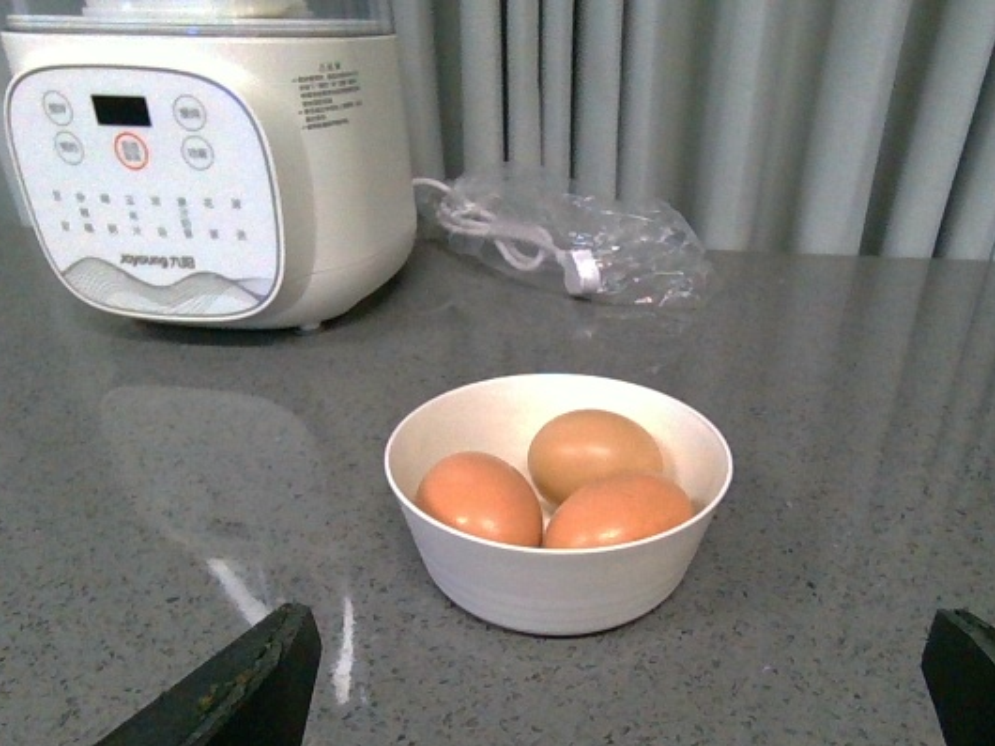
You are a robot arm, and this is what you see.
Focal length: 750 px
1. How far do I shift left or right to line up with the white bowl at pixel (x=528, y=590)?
Left: 14 millimetres
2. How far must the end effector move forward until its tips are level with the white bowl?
98 millimetres
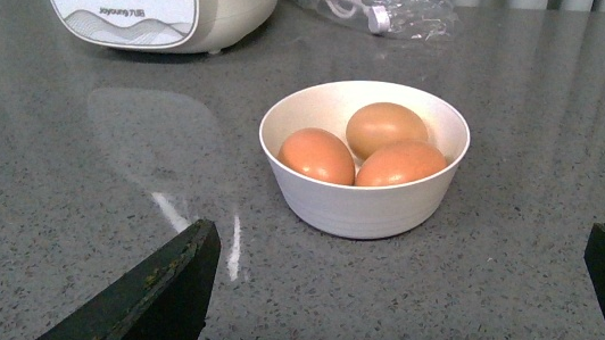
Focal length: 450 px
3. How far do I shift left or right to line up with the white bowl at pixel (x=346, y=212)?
Left: 14 millimetres
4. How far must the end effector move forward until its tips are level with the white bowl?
98 millimetres
